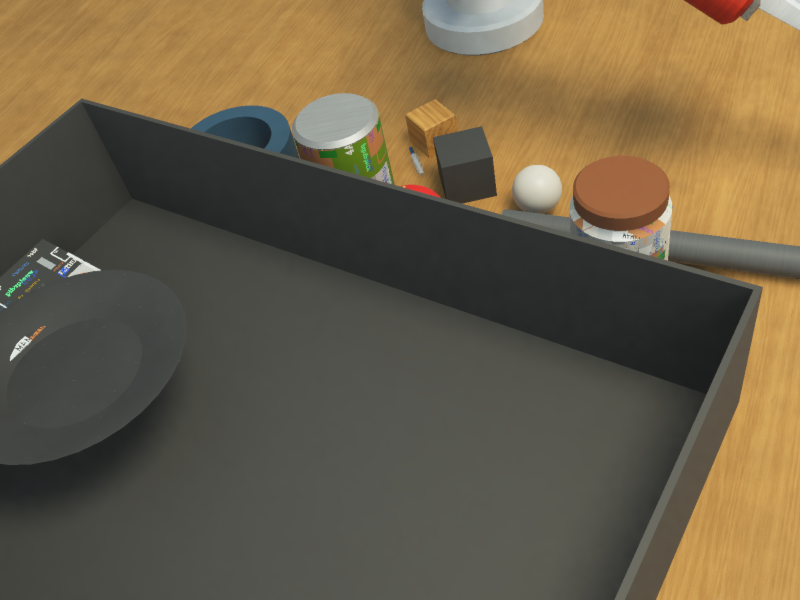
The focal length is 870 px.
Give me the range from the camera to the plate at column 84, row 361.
64.8 centimeters
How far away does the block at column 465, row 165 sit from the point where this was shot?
75.9 centimeters
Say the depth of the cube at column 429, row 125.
81.8 centimeters
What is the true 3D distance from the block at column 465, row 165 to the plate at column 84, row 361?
35.2 centimeters
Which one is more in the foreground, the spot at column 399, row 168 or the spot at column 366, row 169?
The spot at column 366, row 169
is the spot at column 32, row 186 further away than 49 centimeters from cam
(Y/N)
Y
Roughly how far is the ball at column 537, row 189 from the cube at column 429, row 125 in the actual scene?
14.1 centimeters
